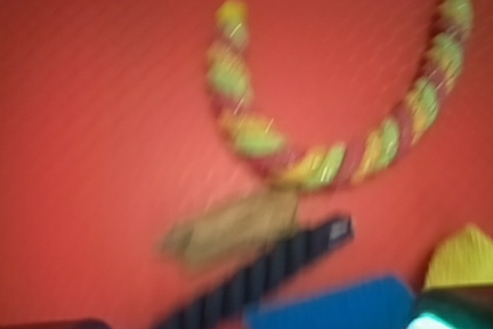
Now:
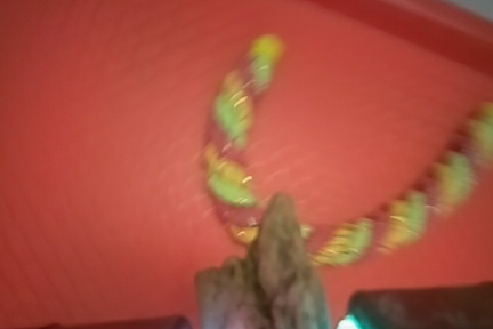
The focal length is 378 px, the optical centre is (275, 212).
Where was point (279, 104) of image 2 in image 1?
[263, 49]
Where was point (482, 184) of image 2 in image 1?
[470, 57]
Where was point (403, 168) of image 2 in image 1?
[395, 66]
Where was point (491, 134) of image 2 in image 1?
[460, 7]
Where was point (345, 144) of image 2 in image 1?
[335, 63]
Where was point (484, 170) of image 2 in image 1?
[467, 45]
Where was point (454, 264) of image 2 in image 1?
[476, 135]
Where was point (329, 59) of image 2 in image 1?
out of view
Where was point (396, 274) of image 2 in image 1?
[427, 162]
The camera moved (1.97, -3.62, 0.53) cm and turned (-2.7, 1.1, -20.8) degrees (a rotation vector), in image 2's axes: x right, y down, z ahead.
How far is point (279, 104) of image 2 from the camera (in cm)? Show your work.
In image 1: (263, 49)
Lens distortion: small
Corrected for the turn = (263, 49) rotated by (2.7, -1.1, 20.8) degrees = (319, 33)
Disparity in y = 33 − 104 = -71 px
Pixels from centre = 33 − 212 = -179 px
Depth = (focal length × move down − pixels from centre × move ahead) / disparity = (378 × (-3.62) − (-179) × 0.53) / (-71) = (-1368.36 − (-94.87)) / (-71) = -1273.49 / (-71) = 17.9 cm
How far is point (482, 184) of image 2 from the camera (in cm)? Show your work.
In image 1: (470, 57)
Lens distortion: too large to triangulate
Depth by eye ≈ 19.3 cm
